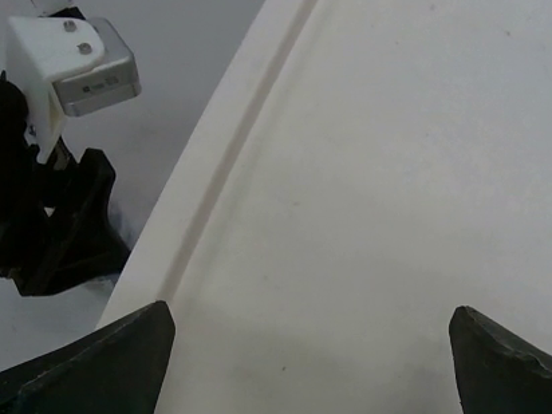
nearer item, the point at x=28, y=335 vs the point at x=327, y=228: The point at x=327, y=228
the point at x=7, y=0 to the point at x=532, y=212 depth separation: 39.4 centimetres
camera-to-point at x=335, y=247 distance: 17.8 centimetres
